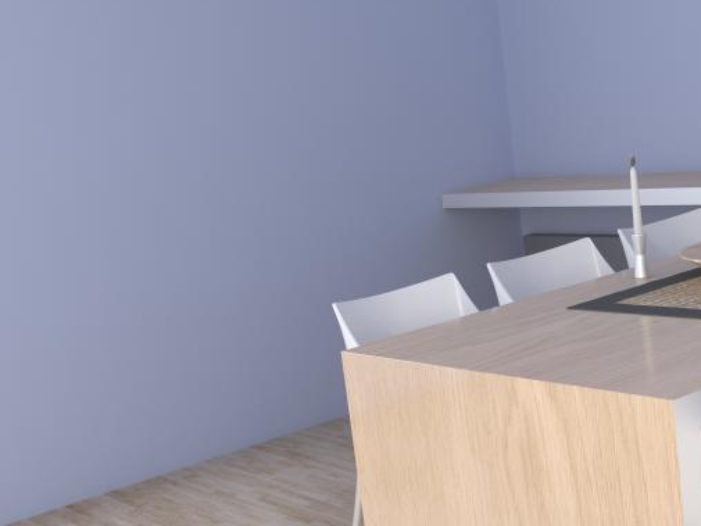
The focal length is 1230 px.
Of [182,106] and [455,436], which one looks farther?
[182,106]

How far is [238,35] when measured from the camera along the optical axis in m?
4.85

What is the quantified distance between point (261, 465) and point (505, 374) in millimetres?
2206

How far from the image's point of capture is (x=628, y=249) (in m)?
3.99

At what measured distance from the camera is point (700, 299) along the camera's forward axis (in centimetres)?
312

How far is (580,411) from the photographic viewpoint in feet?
8.04

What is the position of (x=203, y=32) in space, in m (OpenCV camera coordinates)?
(-0.57, -0.88, 4.75)

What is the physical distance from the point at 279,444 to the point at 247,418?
167 mm

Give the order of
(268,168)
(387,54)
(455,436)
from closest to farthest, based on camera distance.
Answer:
1. (455,436)
2. (268,168)
3. (387,54)

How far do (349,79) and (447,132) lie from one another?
0.58m

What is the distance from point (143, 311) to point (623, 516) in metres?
2.59

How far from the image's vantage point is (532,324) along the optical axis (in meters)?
3.09

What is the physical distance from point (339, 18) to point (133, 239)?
4.31 ft

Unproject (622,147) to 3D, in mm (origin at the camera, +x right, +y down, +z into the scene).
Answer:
(1131, -477, 5265)

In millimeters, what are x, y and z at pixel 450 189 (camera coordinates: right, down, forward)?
(440, -325, 5539)

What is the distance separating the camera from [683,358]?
2.55 metres

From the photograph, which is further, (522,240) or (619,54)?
(522,240)

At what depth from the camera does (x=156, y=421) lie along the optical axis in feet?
15.3

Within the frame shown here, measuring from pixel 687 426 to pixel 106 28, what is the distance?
9.58 ft

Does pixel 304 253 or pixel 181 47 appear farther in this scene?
pixel 304 253

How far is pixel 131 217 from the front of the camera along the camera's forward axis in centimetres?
458

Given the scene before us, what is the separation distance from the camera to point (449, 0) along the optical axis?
5.50m

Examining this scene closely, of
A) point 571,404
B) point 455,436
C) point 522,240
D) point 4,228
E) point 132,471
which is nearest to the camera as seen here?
point 571,404
